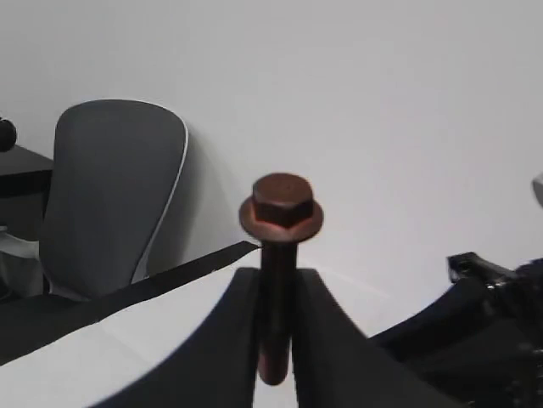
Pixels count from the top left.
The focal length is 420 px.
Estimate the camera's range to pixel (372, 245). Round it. About 76 centimetres
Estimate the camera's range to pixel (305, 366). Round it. About 9 centimetres
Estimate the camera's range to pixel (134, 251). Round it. About 92 centimetres
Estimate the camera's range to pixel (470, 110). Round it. About 64 centimetres
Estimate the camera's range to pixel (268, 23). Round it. About 81 centimetres
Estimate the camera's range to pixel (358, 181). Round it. About 76 centimetres
